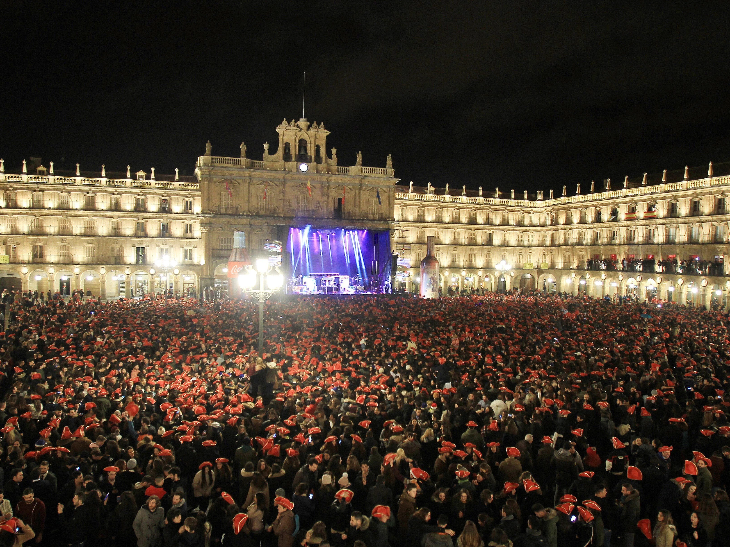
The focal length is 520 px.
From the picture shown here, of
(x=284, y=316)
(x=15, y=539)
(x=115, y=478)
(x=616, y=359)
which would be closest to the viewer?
(x=15, y=539)

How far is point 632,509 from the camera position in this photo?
20.8ft

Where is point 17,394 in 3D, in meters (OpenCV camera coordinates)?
(-6.36, 2.22, 9.22)

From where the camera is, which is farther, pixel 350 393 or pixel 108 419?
pixel 350 393

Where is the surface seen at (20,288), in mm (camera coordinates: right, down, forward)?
(-29611, 1284, 43246)

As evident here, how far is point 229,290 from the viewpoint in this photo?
35709mm

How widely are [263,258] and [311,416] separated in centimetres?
1151

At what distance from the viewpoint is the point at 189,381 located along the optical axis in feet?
35.8

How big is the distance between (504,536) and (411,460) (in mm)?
2465

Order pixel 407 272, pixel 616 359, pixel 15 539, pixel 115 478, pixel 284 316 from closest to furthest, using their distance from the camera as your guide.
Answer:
pixel 15 539, pixel 115 478, pixel 616 359, pixel 284 316, pixel 407 272

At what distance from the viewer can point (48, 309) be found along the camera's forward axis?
2233 centimetres

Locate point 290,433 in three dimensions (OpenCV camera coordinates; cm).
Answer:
(-125, 266, 854)

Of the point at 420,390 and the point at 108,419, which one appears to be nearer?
the point at 108,419

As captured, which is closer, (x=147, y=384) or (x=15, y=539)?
(x=15, y=539)

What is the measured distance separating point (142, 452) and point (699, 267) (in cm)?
4069

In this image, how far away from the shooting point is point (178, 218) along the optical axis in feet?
151

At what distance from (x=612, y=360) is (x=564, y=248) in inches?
1614

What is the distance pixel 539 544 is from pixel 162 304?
82.5ft

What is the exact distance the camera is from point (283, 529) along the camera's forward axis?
5.73 metres

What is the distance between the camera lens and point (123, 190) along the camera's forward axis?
44.6 m

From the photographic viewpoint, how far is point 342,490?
628 cm

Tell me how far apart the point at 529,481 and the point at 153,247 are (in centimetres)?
4434

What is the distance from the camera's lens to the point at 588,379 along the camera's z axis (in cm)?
1300
